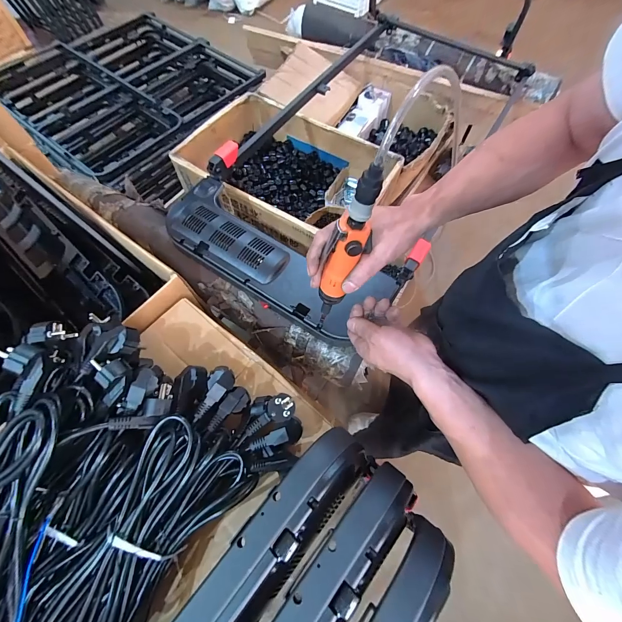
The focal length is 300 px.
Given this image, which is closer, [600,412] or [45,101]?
[600,412]

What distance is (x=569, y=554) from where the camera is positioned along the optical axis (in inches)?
9.31

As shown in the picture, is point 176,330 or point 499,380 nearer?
point 499,380

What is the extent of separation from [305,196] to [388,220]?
23.78 inches

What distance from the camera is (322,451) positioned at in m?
0.338

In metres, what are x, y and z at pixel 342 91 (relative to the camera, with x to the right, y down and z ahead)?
(0.100, -0.707, 0.976)

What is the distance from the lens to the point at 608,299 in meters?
0.229

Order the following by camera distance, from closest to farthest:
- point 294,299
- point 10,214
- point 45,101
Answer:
point 294,299, point 10,214, point 45,101

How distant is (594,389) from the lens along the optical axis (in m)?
0.223

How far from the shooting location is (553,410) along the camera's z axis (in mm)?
257

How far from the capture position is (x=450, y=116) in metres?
0.964

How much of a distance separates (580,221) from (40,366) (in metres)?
0.566

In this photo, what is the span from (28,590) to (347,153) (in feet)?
3.259

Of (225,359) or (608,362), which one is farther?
(225,359)

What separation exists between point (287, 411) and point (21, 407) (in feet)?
0.955

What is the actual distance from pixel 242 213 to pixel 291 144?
342 mm

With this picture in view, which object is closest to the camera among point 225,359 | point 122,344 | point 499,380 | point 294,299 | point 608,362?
point 608,362

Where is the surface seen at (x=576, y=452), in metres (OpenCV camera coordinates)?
(0.225, 0.120, 0.257)

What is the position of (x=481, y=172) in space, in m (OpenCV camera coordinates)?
(0.213, -0.172, 0.378)

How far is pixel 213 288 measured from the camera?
60.9 cm

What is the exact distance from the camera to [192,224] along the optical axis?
23.44 inches

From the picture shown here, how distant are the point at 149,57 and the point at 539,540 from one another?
279.2 cm

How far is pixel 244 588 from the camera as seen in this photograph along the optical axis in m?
0.275
